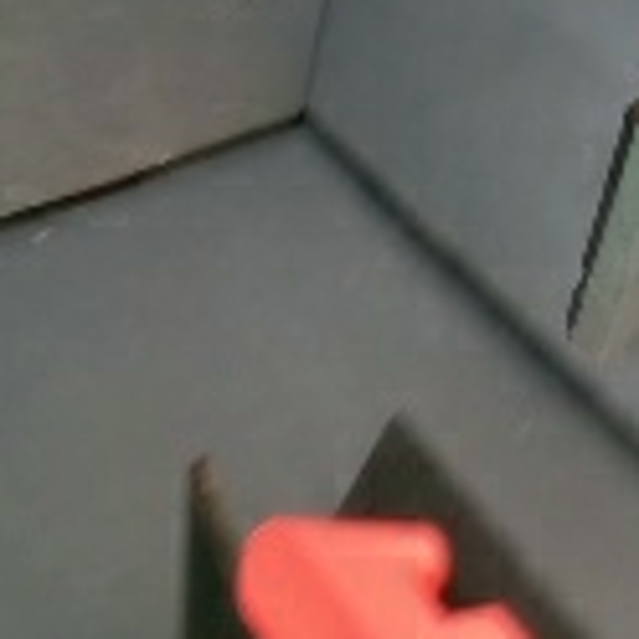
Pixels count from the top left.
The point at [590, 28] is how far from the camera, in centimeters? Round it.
45 centimeters
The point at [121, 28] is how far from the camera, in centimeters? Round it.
46 centimeters
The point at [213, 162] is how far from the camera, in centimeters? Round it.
49 centimeters
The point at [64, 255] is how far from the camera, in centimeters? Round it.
42 centimeters
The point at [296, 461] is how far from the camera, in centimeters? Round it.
36 centimeters
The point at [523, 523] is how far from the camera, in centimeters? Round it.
36 centimeters
